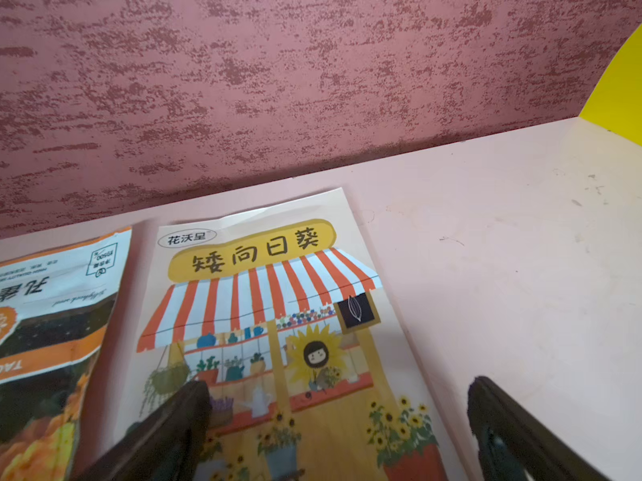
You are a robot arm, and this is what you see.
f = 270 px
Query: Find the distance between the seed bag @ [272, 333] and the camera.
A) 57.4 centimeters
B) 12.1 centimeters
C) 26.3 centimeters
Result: B
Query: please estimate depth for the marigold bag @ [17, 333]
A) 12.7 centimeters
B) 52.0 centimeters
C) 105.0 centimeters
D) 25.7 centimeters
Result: A
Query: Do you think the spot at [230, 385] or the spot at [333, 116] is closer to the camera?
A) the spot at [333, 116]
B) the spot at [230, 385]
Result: B
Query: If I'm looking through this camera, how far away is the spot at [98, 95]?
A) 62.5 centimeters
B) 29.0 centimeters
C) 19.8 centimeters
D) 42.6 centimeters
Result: B
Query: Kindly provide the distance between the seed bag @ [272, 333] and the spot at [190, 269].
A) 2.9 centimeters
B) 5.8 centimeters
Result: B
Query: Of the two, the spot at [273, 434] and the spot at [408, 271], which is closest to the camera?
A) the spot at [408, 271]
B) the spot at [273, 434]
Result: B
